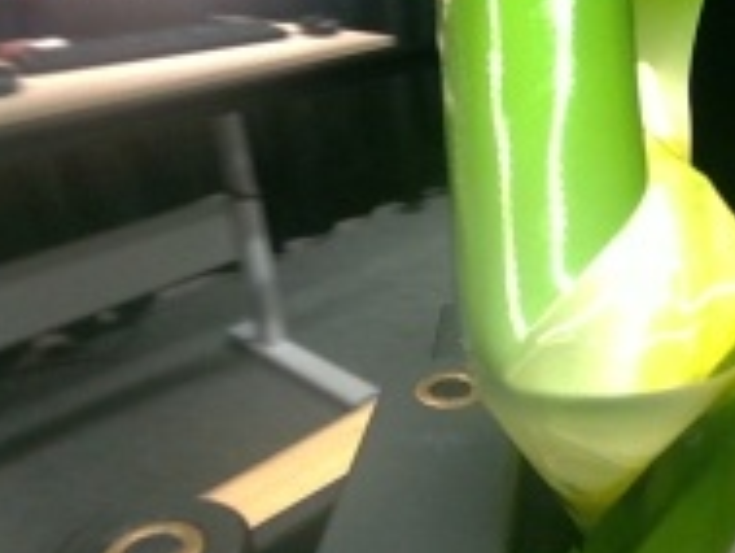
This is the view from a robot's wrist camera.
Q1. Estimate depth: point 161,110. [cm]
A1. 117.6 cm.

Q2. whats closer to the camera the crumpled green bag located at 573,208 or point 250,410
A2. The crumpled green bag located at 573,208.

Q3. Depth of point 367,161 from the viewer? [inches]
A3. 101.9 in.

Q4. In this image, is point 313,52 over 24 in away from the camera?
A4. Yes.

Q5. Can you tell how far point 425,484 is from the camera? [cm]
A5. 7.0 cm.

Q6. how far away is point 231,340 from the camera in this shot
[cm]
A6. 215.3 cm.

